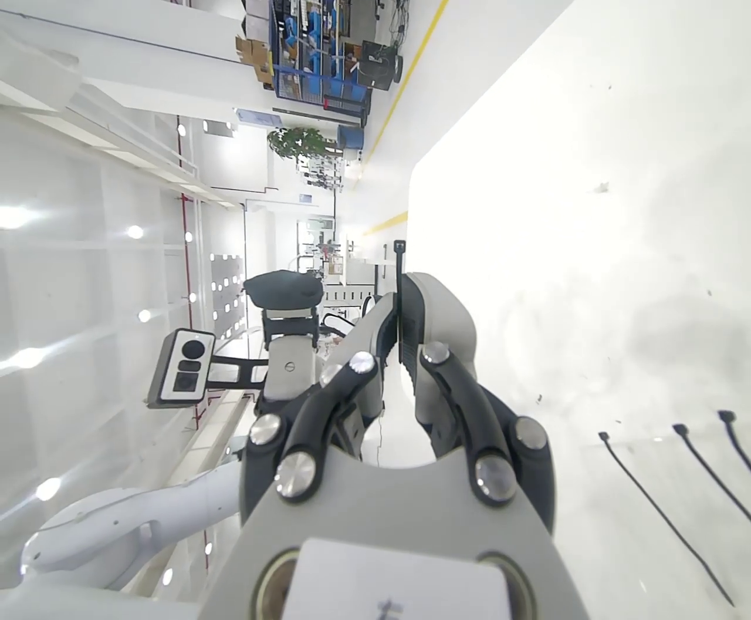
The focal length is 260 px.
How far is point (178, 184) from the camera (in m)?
5.562
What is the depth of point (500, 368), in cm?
32.7
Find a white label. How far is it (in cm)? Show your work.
Pixel: (340, 580)
Edges: (293, 579), (504, 579)
Size in pixels = 504 - 293 = 211 px
Real size ≈ 3.4 cm
Depth = focal length · real size / size in pixels = 260 · 3.4 / 211 = 4.2 cm
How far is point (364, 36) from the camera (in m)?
3.215
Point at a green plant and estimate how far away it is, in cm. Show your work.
Pixel: (290, 142)
Edges: (269, 144), (334, 141)
Size in pixels = √((334 - 269)² + (144 - 141)²) = 65 px
Real size ≈ 121.8 cm
Depth = focal length · real size / size in pixels = 260 · 121.8 / 65 = 487.2 cm
